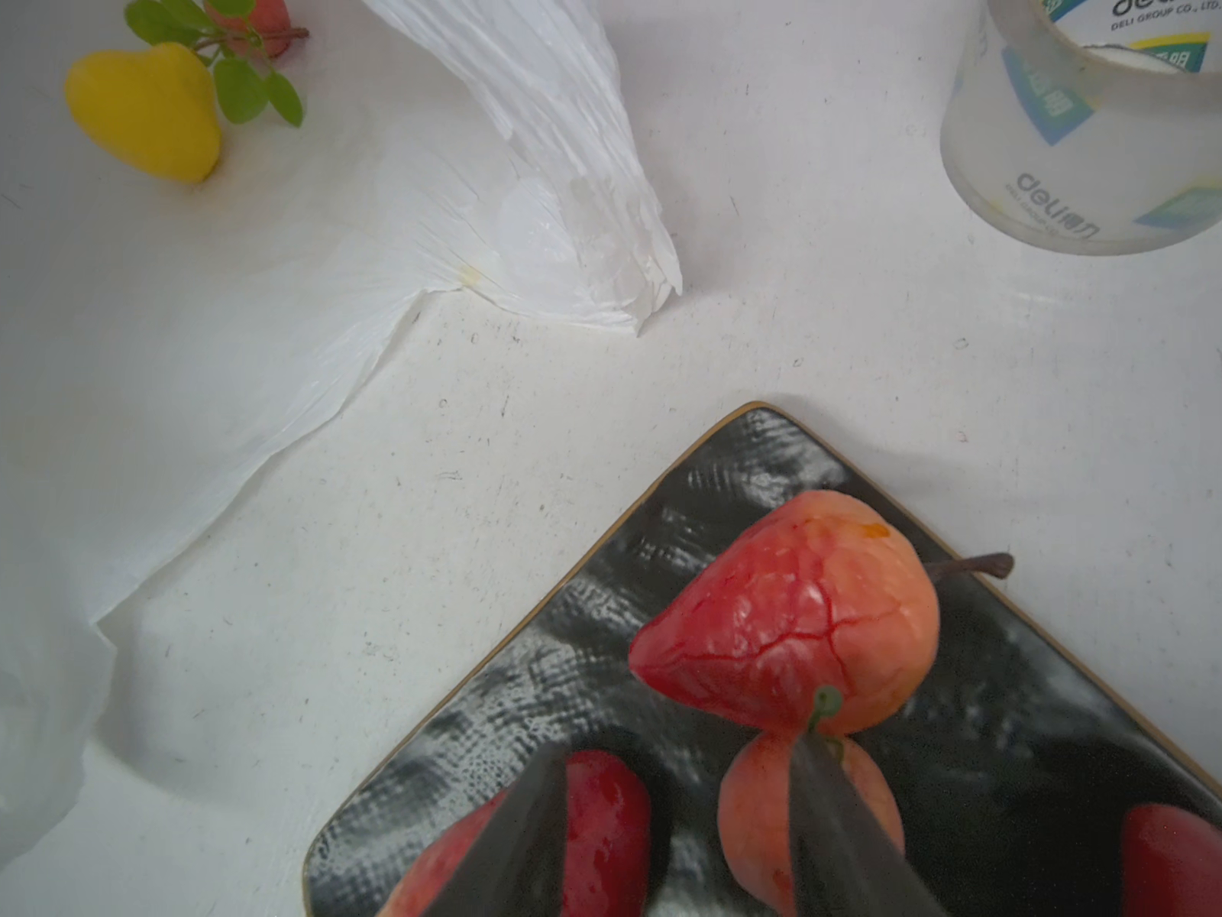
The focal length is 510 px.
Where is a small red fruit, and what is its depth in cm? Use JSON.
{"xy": [807, 609], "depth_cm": 10.4}
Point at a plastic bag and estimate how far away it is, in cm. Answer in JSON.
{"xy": [130, 329], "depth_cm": 27.3}
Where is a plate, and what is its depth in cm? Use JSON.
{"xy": [1016, 756], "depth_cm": 12.3}
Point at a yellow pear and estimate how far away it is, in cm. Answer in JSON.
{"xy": [140, 97], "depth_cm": 25.1}
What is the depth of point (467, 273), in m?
0.23
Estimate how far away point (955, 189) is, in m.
0.19
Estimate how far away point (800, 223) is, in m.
0.20
